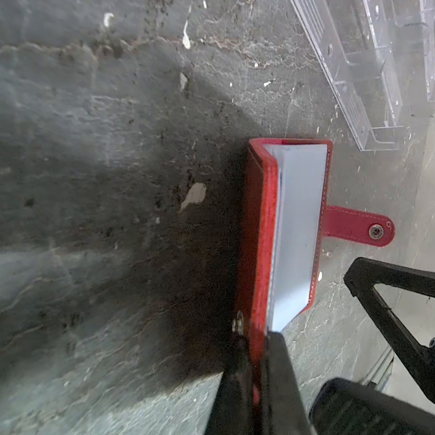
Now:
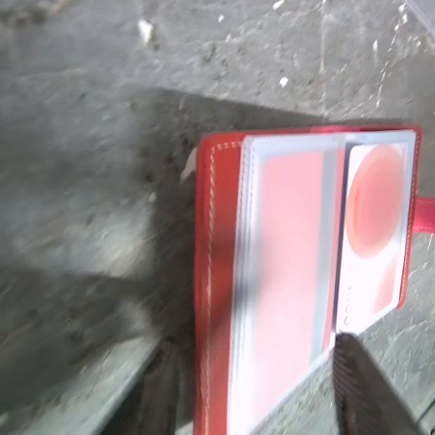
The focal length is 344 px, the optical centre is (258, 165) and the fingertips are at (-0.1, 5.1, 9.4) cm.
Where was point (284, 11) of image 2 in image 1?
[269, 90]
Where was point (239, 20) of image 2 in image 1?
[241, 89]
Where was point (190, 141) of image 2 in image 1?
[193, 177]
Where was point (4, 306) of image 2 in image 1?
[22, 301]
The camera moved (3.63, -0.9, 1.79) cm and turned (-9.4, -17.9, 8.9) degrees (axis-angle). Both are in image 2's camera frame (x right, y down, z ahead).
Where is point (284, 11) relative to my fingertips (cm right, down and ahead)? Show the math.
Match in image 1: (269, 90)
Lens distortion: small
With the camera's turn undone = (269, 90) rotated by (9.4, 17.9, -8.9) degrees = (367, 12)
Shift in x = 367 - 284 = 83 px
Pixels from centre = 367 - 258 = 109 px
Depth = (focal length × move right - pixels from centre × move ahead) / shift = (344 × 3.63 - 109 × 1.79) / 83 = (1248.72 - 195.11) / 83 = 1053.61 / 83 = 12.7 cm
Right of the camera ≈ 1.0 cm
Down from the camera ≈ -5.4 cm
From the fingertips = (right, down, depth) - fingertips = (1.0, -5.4, 12.7) - (-0.1, 5.1, 9.4) = (1.1, -10.5, 3.3) cm
Would the fingertips close on that exact spot? no
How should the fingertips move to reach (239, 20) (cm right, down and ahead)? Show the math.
Match in image 1: (241, 89)
Lens distortion: small
With the camera's turn undone = (241, 89) rotated by (9.4, 17.9, -8.9) degrees = (335, 19)
Shift in x = 335 - 239 = 96 px
Pixels from centre = 335 - 258 = 77 px
Depth = (focal length × move right - pixels from centre × move ahead) / shift = (344 × 3.63 - 77 × 1.79) / 96 = (1248.72 - 137.83) / 96 = 1110.89 / 96 = 11.6 cm
Right of the camera ≈ -0.7 cm
Down from the camera ≈ -4.5 cm
From the fingertips = (right, down, depth) - fingertips = (-0.7, -4.5, 11.6) - (-0.1, 5.1, 9.4) = (-0.6, -9.6, 2.2) cm
Would the fingertips close on that exact spot? no
